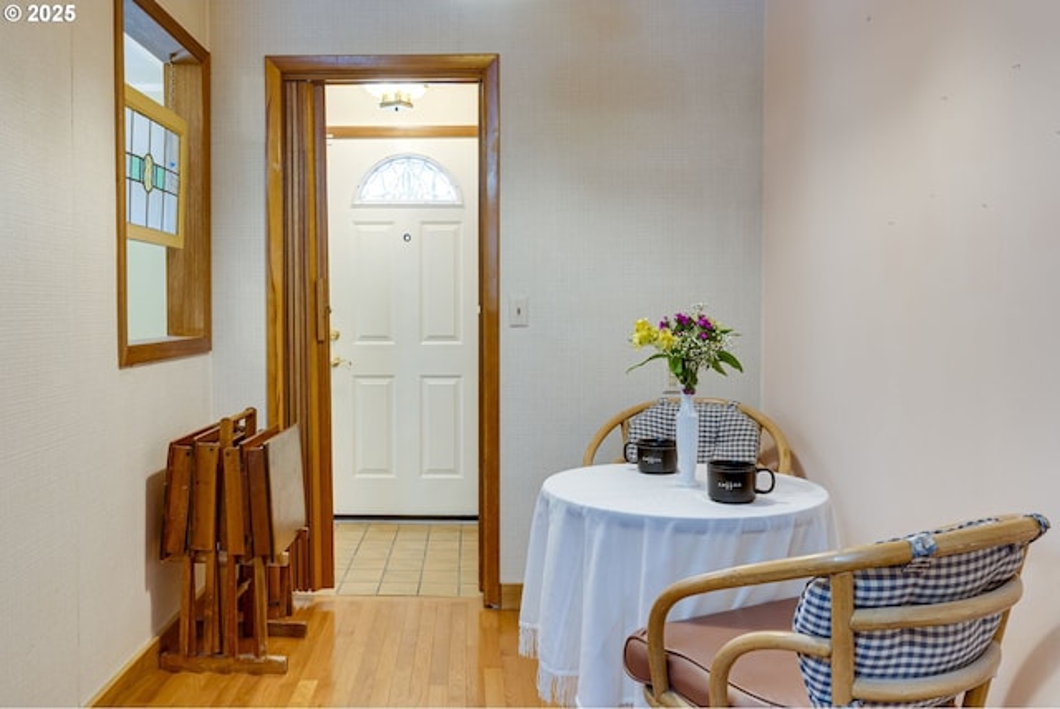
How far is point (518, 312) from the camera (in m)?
2.875
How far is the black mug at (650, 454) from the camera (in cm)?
208.3
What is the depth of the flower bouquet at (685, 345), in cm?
191.8
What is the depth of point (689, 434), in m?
1.948
